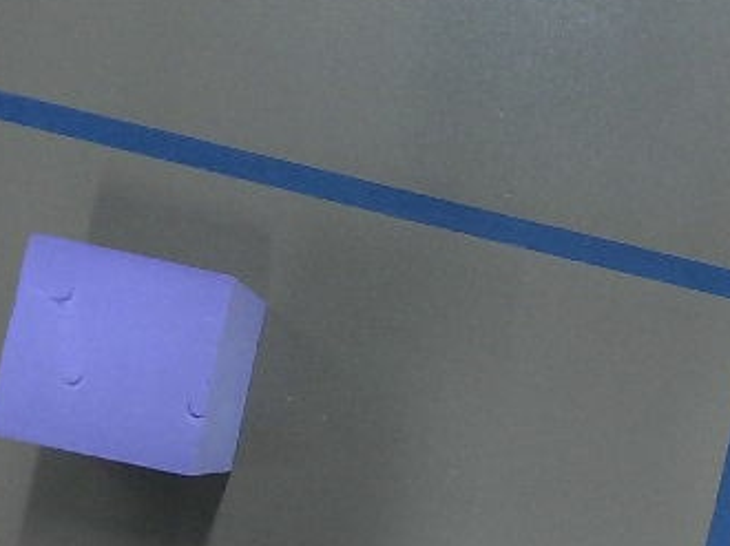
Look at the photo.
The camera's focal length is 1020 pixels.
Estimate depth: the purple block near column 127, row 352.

Around 29.7 cm

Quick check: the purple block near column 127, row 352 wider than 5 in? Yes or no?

No

